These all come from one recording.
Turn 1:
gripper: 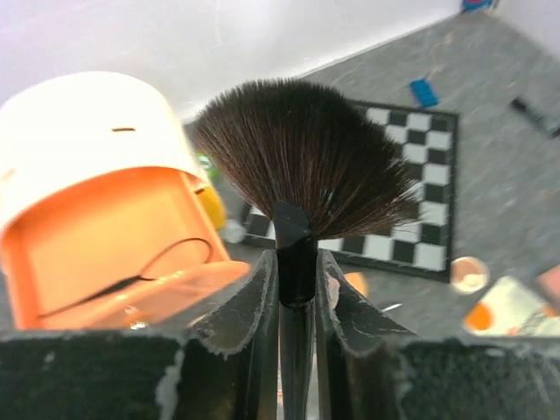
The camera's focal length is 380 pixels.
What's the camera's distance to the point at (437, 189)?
0.566 metres
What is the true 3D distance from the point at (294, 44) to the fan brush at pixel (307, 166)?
0.680 metres
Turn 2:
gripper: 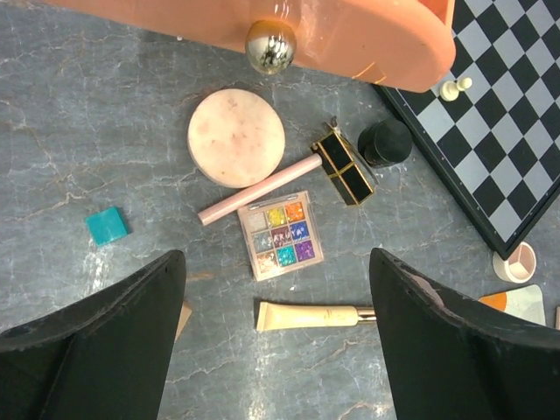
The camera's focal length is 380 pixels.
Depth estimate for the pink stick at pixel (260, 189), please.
0.349 metres
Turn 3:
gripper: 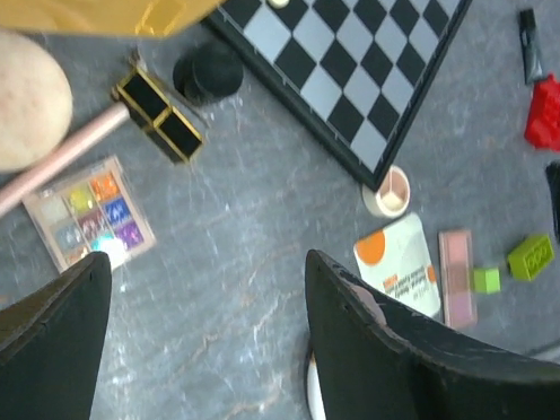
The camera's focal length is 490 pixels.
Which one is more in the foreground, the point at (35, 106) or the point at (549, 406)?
the point at (549, 406)
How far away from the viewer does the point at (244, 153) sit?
0.407 metres
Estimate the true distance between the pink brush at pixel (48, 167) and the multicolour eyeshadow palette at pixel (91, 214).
0.043 metres
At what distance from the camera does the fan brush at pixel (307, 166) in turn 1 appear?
0.112 metres
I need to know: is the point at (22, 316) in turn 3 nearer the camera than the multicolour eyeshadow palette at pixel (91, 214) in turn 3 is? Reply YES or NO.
YES
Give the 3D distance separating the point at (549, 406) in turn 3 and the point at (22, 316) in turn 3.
0.082 metres
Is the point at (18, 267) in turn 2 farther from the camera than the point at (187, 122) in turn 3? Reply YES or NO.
NO
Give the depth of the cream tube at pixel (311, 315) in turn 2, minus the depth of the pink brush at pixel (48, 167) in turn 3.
0.054 metres
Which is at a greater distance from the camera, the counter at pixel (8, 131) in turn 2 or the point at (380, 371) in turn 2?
the point at (380, 371) in turn 2
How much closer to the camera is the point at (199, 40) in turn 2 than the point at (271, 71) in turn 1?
0.559 metres
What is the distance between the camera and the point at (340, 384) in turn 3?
0.109 metres
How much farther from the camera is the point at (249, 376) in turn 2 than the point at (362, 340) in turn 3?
0.255 metres
